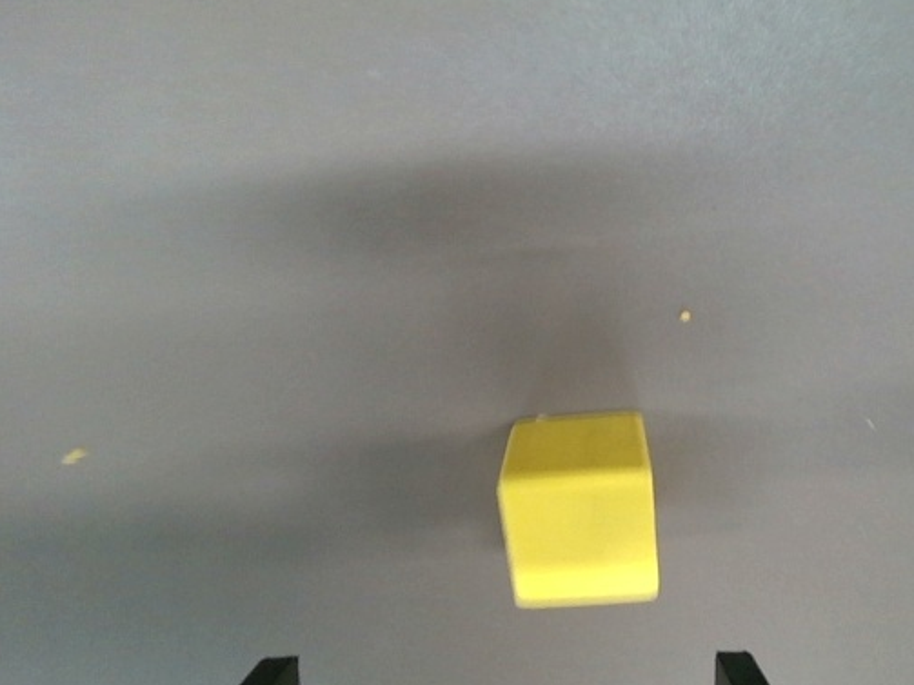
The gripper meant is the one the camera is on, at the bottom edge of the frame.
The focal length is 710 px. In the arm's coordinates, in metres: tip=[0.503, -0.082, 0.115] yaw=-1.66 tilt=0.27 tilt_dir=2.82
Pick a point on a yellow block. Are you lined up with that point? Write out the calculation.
Yellow block: at (576, 506)
Going straight down, the gripper lands at: (532, 515)
Gap right in the picture ≈ 0.015 m
Gap up in the picture ≈ 0.003 m
Picture right, in the arm's axes = (cos(yaw), sin(yaw)) = (cos(-1.66), sin(-1.66)) = (-0.089, -0.996)
Picture up, in the arm's axes = (-sin(yaw), cos(yaw)) = (0.996, -0.089)
Move = gap right * picture right + gap up * picture up = 0.015 * (-0.089, -0.996) + 0.003 * (0.996, -0.089) = (0.002, -0.015) m
Target = tip + move = (0.503, -0.082) + (0.002, -0.015) = (0.505, -0.097) m
Distance to move = sqrt(0.002^2 + (-0.015)^2) = 0.015 m
Lined up (within 0.02 m)? 0.015 < 0.02, so yes
